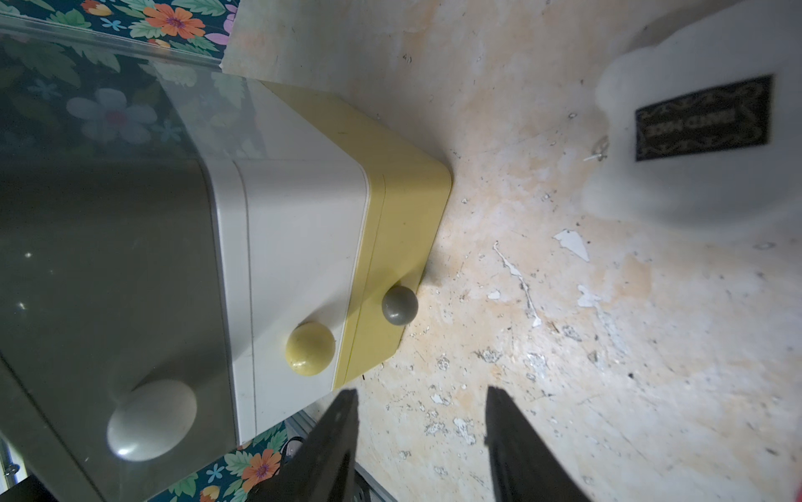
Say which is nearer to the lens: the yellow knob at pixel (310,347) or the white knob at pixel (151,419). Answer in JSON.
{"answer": "white knob"}
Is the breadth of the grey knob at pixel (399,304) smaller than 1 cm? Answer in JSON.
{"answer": false}
